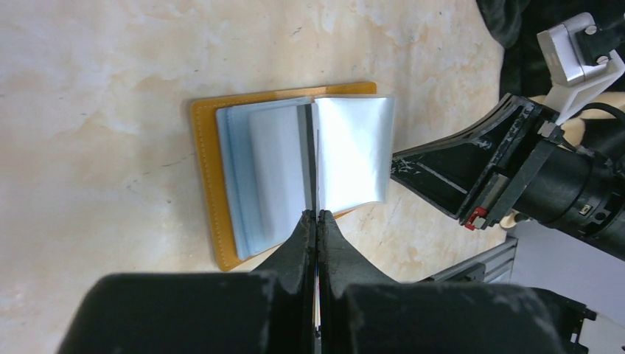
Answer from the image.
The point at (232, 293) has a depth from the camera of 3.2 cm.
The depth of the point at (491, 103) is 46.9 cm.
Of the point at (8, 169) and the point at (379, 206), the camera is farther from the point at (379, 206).
